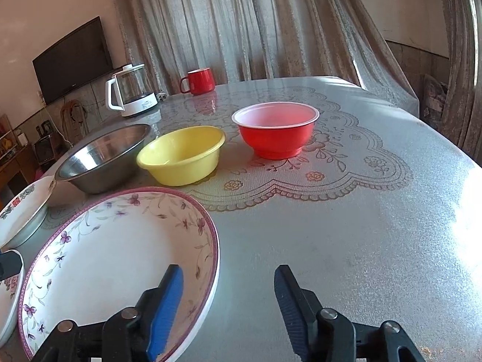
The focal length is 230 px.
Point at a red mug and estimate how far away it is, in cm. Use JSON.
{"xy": [201, 82], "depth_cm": 67.7}
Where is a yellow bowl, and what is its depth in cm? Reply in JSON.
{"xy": [182, 167], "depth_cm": 23.9}
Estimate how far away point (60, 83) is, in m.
1.590
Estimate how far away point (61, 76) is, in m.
1.541
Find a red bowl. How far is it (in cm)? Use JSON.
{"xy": [277, 129], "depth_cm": 23.4}
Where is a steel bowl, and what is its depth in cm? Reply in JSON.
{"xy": [117, 162], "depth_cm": 26.7}
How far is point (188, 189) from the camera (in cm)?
26.5
